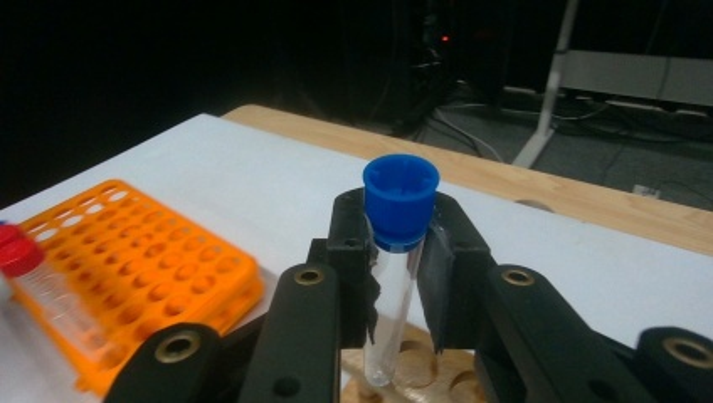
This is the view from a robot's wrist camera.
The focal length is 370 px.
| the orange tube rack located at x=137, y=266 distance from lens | 293 mm |
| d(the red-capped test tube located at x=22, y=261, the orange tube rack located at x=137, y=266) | 95 mm |
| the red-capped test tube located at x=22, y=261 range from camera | 200 mm |
